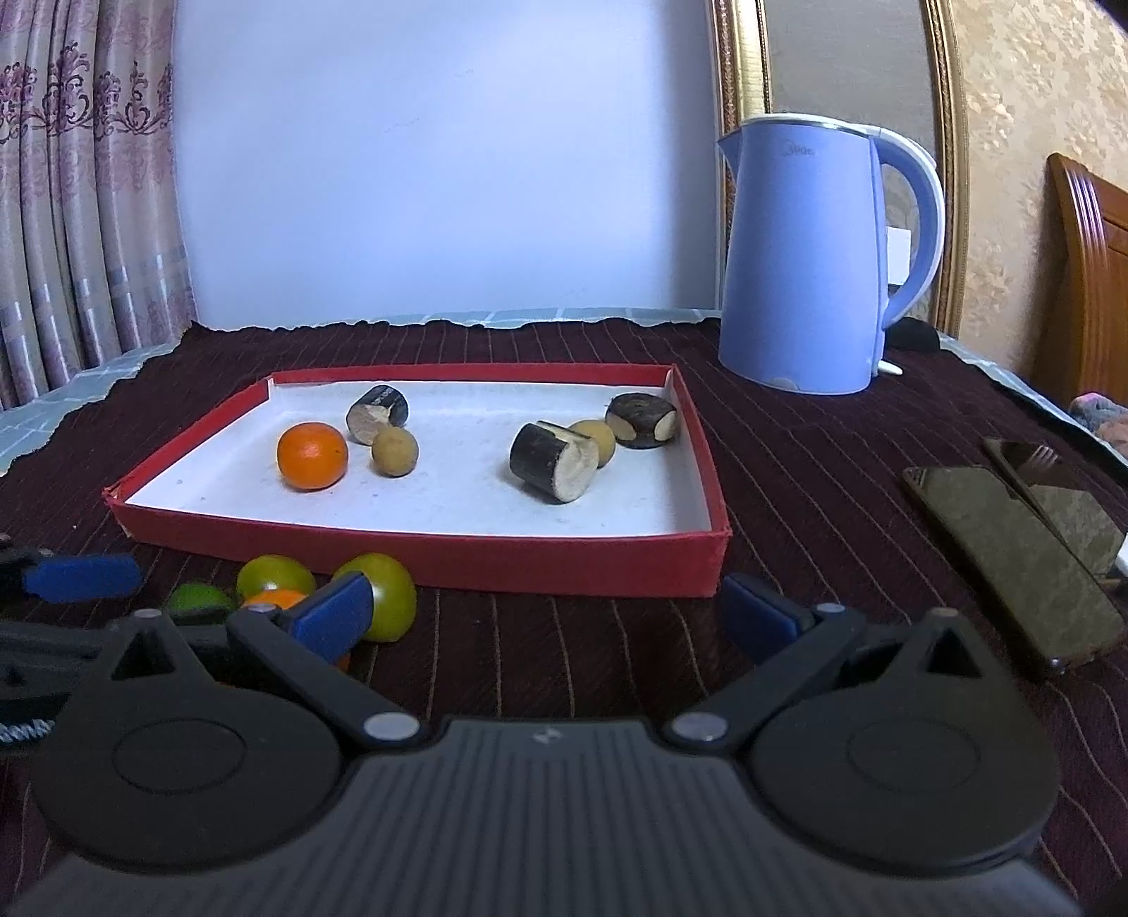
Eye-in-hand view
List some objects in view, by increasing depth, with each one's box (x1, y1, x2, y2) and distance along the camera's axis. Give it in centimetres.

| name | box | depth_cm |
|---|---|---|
| green fruit | [236, 554, 317, 602] | 18.2 |
| green fruit | [333, 554, 417, 643] | 18.4 |
| red white box | [104, 364, 730, 597] | 24.9 |
| black vegetable piece | [509, 421, 599, 503] | 25.0 |
| orange fruit | [276, 422, 348, 491] | 27.7 |
| small brown potato | [570, 419, 616, 468] | 28.7 |
| small brown potato | [371, 425, 419, 478] | 28.9 |
| black vegetable piece | [606, 392, 679, 449] | 30.6 |
| black vegetable piece | [346, 384, 408, 447] | 32.6 |
| blue electric kettle | [719, 114, 945, 395] | 37.9 |

